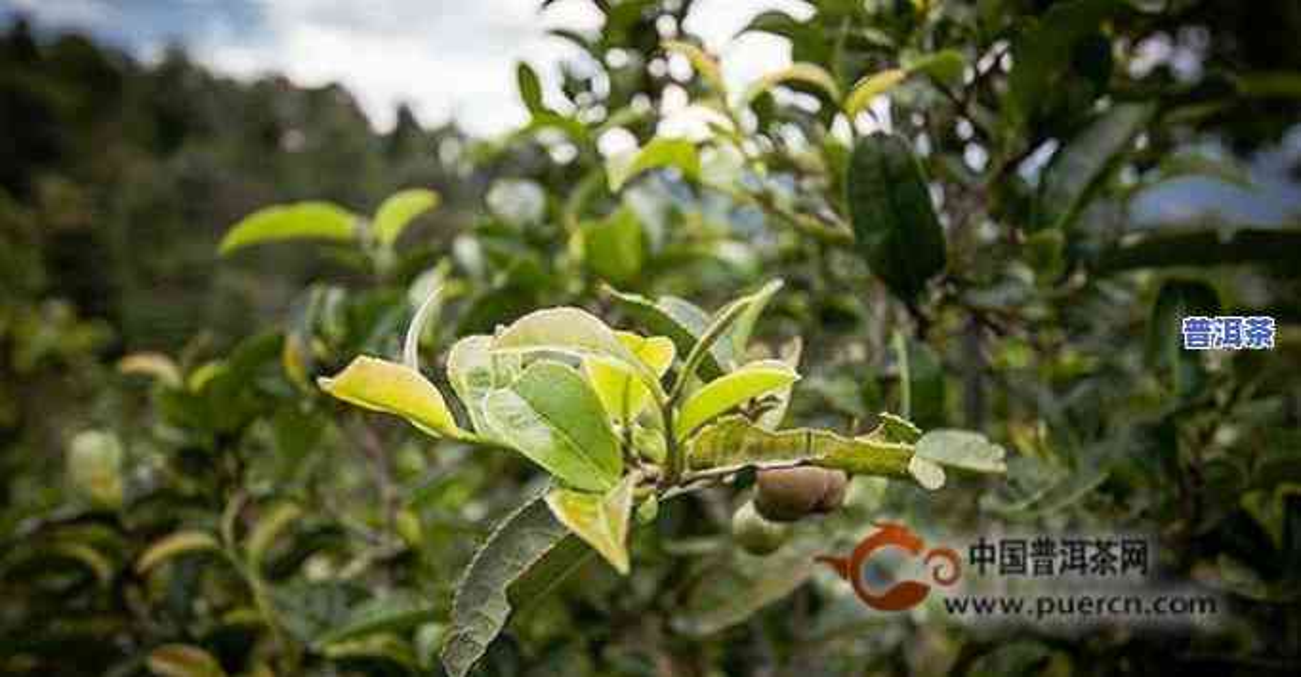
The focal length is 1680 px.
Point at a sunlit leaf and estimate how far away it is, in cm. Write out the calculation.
Location: (393, 393)
Edges: (321, 378), (460, 430)
Apparent size = √((460 − 321)² + (430 − 378)²) = 148 px
True size ≈ 3.4 cm
Distance = focal length × true size / apparent size = 1680 × 3.4 / 148 = 38.6 cm
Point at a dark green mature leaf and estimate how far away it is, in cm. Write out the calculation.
Location: (893, 214)
Edges: (872, 134), (916, 294)
Apparent size = √((916 − 872)² + (294 − 134)²) = 166 px
True size ≈ 5.2 cm
Distance = focal length × true size / apparent size = 1680 × 5.2 / 166 = 52.6 cm
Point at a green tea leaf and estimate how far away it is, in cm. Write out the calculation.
Location: (794, 449)
Edges: (691, 441), (910, 458)
Apparent size = √((910 − 691)² + (458 − 441)²) = 220 px
True size ≈ 5.1 cm
Distance = focal length × true size / apparent size = 1680 × 5.1 / 220 = 38.9 cm
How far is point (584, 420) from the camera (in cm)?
38.2
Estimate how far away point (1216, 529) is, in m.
0.596
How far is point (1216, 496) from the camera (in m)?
0.582
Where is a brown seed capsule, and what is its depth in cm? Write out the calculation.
Location: (798, 492)
Edges: (754, 500), (844, 487)
Apparent size = √((844 − 754)² + (500 − 487)²) = 91 px
True size ≈ 2.3 cm
Distance = focal length × true size / apparent size = 1680 × 2.3 / 91 = 42.5 cm
